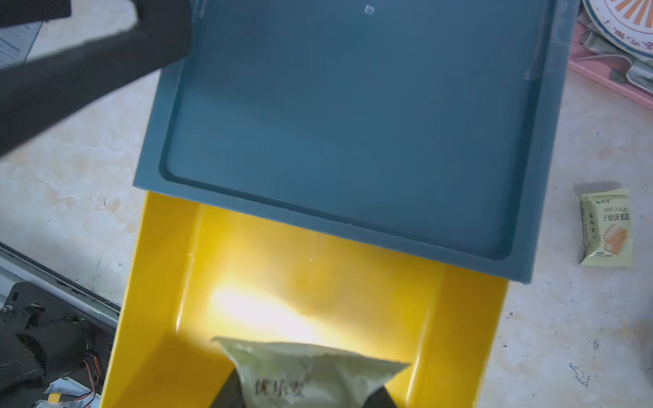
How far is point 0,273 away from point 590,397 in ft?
2.407

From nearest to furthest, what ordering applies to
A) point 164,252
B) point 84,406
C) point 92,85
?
point 92,85, point 164,252, point 84,406

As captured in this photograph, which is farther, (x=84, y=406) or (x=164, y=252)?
(x=84, y=406)

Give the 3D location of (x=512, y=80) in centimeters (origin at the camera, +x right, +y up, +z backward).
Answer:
(8.4, 5.3, -13.4)

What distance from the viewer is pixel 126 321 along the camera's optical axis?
0.452 feet

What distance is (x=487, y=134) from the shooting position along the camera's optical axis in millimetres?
132

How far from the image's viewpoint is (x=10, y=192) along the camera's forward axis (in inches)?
13.08

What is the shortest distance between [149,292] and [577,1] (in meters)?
0.259

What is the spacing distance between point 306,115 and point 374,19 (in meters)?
0.054

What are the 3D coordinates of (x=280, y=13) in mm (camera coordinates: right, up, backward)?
(-22, 85, -131)

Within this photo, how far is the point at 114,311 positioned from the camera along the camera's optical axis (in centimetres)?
32.0

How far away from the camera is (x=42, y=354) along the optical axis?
0.260 metres

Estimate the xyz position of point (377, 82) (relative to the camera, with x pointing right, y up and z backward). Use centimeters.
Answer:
(2.3, 5.3, -13.2)

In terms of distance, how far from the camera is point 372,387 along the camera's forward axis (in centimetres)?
7.2

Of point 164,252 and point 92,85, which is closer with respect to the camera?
point 92,85

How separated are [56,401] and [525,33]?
1.757 ft

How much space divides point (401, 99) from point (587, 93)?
0.382m

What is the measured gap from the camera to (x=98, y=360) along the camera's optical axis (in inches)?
11.92

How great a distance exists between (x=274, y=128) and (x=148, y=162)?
57mm

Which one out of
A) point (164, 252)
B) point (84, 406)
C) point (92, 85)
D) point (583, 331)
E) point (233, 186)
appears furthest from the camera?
point (583, 331)

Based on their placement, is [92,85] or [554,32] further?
[554,32]

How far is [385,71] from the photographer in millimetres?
132

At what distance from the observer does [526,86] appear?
0.440 ft
